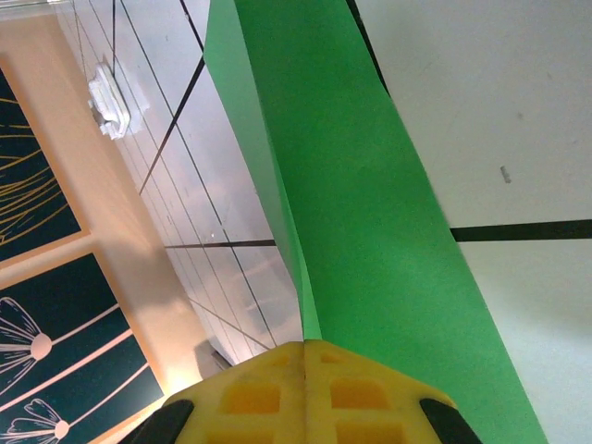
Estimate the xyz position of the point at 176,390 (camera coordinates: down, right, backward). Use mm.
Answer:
(322, -233, -709)

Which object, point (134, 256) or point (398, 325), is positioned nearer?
point (398, 325)

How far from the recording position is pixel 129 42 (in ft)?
0.93

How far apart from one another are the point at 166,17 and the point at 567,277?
0.707ft

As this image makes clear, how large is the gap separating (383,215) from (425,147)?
0.02 meters

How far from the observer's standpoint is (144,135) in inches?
15.10

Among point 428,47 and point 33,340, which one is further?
point 33,340

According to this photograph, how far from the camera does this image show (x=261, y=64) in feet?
0.40

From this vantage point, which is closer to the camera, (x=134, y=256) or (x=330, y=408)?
(x=330, y=408)

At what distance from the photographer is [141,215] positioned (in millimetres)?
691

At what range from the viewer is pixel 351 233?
0.12m

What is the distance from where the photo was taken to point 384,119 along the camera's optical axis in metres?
0.10

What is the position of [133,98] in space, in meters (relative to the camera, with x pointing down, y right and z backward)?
(-0.123, -0.157, -0.351)

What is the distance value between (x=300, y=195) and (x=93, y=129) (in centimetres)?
67.3

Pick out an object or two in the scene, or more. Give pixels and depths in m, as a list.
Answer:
- green paper (371, 186): 0.106 m

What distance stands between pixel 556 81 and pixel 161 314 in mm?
732

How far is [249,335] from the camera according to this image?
362 millimetres

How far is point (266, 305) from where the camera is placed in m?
0.27
